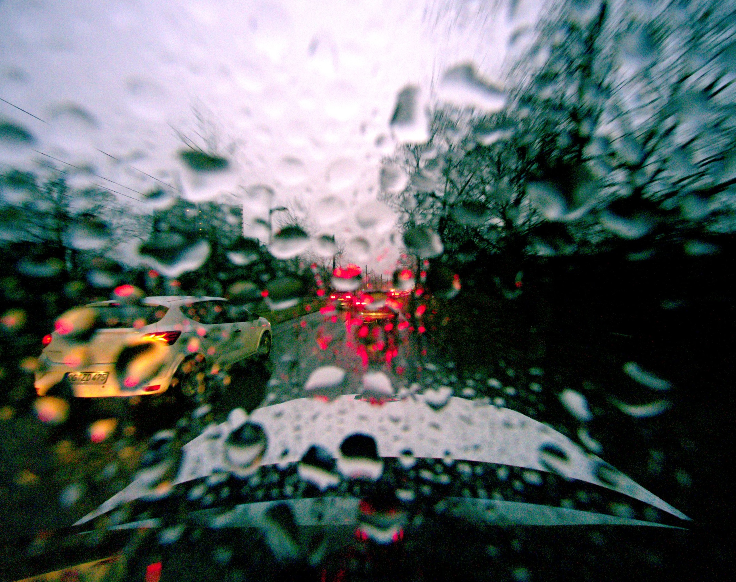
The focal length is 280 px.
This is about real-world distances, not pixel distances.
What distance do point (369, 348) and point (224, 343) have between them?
6.26 m

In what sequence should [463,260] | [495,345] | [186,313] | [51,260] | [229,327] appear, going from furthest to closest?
[51,260] → [463,260] → [495,345] → [229,327] → [186,313]

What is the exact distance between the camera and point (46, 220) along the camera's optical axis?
1015 inches

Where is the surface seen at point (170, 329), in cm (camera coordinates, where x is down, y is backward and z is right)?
(52, -359, -264)

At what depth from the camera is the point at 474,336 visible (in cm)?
708

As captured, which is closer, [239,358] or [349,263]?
[239,358]

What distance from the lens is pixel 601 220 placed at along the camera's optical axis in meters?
8.30

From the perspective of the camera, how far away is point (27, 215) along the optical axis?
2017cm

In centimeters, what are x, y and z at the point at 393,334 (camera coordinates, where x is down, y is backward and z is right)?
(167, -1047, 78)

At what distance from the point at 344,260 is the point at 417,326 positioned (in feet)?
101

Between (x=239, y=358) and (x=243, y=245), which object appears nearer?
(x=239, y=358)

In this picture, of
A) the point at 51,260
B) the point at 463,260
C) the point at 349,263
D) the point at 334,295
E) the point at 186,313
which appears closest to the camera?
the point at 186,313

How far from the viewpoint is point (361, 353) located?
34.3 feet

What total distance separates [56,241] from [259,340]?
26.6m

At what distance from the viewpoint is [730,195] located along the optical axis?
6.54 meters

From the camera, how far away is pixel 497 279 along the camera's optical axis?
13.6 meters

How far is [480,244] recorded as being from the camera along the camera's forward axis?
65.3ft

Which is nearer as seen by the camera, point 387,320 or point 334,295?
point 387,320

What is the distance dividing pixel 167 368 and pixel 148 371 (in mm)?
256

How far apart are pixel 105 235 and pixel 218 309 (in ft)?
111

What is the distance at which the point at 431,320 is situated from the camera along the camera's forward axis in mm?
11579

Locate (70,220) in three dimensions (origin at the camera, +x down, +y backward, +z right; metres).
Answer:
(-6.54, -26.62, -29.27)

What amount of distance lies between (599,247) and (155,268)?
134ft
